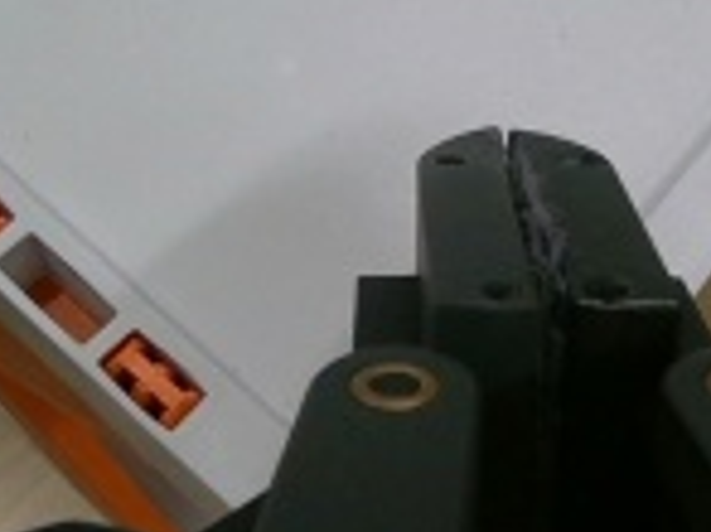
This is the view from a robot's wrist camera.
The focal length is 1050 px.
more remote of the spot at [355, 379] and the spot at [389, 253]: the spot at [389, 253]
nearest pick (the spot at [7, 234], the spot at [631, 350]): the spot at [631, 350]
estimated 3D distance, the spot at [394, 142] to the spot at [171, 99]: 1 in
the spot at [171, 99] depth: 5 in
the spot at [79, 171] camera range: 4 in
camera-to-spot at [394, 142] distance: 4 in
